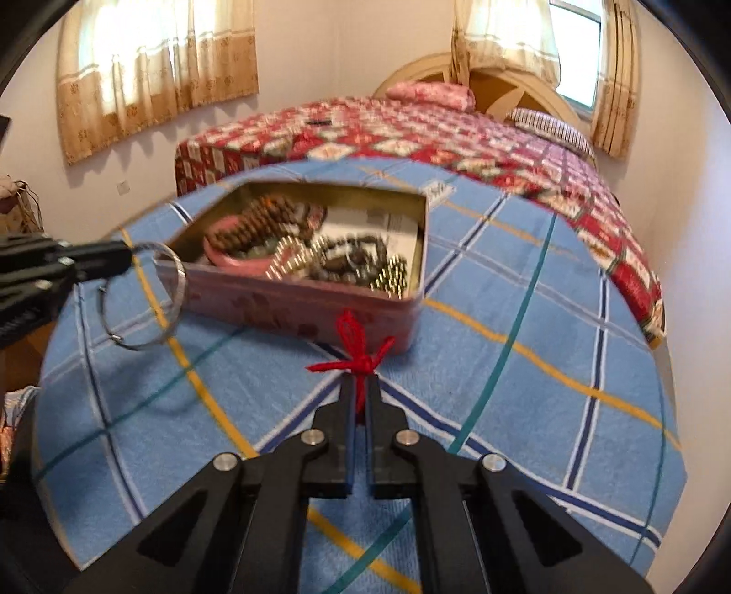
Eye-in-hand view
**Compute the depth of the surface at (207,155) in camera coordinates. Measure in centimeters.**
approx. 74 cm

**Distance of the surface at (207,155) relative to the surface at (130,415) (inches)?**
approx. 37 in

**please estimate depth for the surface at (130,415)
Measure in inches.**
approx. 5 in

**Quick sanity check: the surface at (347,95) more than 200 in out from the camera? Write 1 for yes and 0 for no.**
0

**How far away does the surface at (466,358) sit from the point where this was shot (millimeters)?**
approx. 167 mm

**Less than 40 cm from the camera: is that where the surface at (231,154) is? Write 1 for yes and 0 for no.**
0

